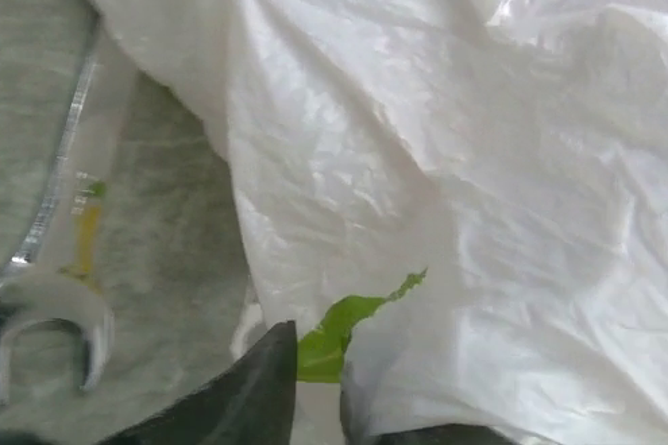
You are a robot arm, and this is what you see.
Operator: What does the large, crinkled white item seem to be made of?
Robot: It seems to be made of thin plastic.
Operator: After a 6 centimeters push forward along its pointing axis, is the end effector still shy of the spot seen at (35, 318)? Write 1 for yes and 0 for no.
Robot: 0
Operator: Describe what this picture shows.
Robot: A crumpled white plastic bag with a patch of green lies on a mottled grey-green surface beside a shiny metal wrench, with dark gripper fingers at the bottom edge.
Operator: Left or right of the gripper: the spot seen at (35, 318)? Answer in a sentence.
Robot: It's left for the spot seen at (35, 318).
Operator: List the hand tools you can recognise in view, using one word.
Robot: Wrench
